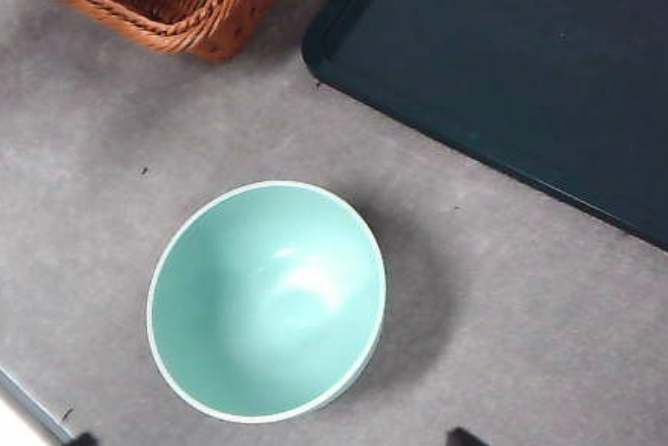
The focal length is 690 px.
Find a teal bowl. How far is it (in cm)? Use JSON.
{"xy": [267, 298], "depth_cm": 37.7}
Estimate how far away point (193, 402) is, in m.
0.312
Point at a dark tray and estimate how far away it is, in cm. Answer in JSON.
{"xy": [573, 52], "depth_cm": 36.5}
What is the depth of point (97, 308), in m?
0.423
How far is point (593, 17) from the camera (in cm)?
36.7
